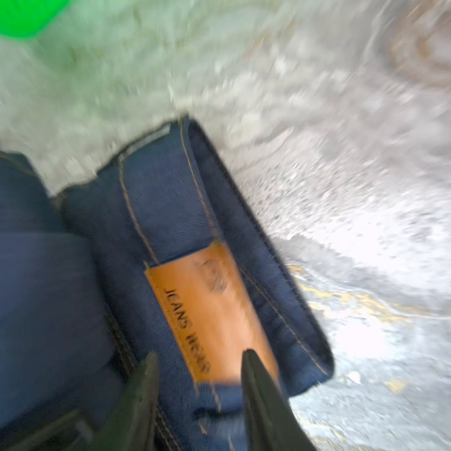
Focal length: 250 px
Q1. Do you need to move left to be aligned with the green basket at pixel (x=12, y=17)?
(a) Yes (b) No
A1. a

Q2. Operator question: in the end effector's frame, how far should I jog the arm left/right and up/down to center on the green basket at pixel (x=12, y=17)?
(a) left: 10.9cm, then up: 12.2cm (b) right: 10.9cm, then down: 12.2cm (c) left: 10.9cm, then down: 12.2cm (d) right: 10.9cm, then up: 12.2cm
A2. a

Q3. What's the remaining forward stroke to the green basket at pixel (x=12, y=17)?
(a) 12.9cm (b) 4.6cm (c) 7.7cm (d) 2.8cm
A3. a

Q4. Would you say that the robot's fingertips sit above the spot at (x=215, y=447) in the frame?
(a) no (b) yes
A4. b

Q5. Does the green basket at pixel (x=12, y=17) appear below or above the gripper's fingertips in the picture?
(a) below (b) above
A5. b

